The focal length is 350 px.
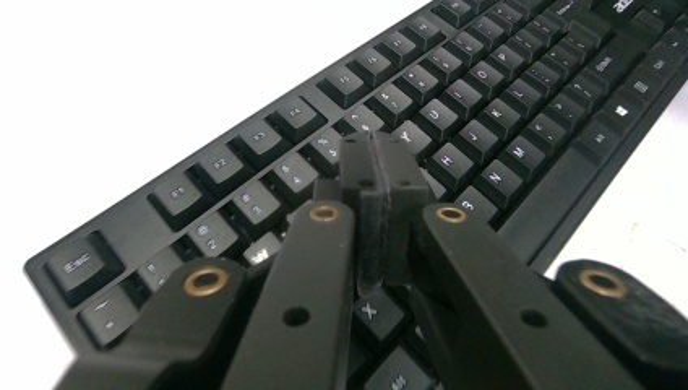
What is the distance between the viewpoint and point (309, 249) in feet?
0.224

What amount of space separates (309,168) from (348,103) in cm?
4.0

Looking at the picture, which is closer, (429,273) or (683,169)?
(429,273)

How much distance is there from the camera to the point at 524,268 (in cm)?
6.3

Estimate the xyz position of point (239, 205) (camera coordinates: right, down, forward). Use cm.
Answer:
(-3.8, 0.4, 12.7)

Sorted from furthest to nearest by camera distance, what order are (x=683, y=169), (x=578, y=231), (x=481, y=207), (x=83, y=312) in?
(x=683, y=169) > (x=578, y=231) > (x=481, y=207) > (x=83, y=312)

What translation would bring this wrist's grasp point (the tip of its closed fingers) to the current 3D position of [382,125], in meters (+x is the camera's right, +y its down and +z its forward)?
(0.011, -0.024, 0.041)

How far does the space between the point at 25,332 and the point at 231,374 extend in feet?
0.413

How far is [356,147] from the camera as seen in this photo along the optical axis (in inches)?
4.04

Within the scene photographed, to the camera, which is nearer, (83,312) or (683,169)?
(83,312)

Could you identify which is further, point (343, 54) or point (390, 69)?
point (343, 54)

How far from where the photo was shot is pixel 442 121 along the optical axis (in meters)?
0.153

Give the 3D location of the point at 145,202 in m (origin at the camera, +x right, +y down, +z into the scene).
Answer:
(-0.073, 0.003, 0.129)

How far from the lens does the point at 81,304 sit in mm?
112

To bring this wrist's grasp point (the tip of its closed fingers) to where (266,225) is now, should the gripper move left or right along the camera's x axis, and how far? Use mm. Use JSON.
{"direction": "left", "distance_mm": 33}

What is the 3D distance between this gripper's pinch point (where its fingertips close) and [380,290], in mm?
39

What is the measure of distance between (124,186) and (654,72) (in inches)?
10.43

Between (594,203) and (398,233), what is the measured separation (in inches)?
4.45

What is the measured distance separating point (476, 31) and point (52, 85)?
0.213 m

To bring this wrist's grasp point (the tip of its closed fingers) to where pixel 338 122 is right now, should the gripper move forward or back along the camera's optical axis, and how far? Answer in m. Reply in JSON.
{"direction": "forward", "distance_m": 0.043}

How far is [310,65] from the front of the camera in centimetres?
19.2

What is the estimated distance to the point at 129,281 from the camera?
115 mm

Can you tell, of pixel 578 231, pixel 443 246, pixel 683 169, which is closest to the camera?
pixel 443 246

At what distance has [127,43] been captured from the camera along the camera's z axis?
0.188 m

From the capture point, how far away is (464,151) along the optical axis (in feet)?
0.500

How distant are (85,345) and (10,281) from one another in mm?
50

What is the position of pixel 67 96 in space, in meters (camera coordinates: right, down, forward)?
(-0.133, -0.047, 0.168)
